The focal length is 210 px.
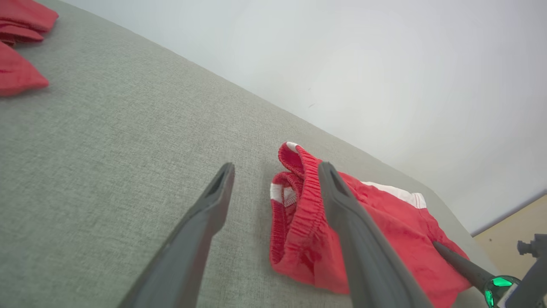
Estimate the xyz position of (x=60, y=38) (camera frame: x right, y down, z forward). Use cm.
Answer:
(-25.7, -15.0, 22.9)

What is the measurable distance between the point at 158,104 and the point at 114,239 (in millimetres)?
154

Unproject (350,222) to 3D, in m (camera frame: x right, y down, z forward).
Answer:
(0.027, 0.021, 0.073)

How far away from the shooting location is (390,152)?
730 millimetres

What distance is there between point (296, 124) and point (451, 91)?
0.550 m

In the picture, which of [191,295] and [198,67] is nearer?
[191,295]

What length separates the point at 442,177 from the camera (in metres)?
0.825

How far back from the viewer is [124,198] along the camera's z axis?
14.8 cm

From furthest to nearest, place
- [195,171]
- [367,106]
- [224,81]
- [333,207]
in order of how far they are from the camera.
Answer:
1. [367,106]
2. [224,81]
3. [195,171]
4. [333,207]

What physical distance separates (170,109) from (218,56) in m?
0.352

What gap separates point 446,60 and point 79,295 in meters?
0.821

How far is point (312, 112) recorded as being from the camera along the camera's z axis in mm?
625

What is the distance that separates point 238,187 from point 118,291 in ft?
0.391

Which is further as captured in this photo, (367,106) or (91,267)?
(367,106)

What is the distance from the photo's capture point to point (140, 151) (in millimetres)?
177

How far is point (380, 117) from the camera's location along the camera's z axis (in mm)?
648

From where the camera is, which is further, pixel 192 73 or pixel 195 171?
pixel 192 73

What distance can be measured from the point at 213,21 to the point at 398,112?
22.95 inches

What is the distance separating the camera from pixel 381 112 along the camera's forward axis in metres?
0.638

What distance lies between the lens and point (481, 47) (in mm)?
533

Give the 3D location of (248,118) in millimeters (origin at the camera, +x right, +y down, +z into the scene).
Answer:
(-40, -68, 312)

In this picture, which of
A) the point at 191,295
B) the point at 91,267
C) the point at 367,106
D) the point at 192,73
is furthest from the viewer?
the point at 367,106

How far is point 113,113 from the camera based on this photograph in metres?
0.189
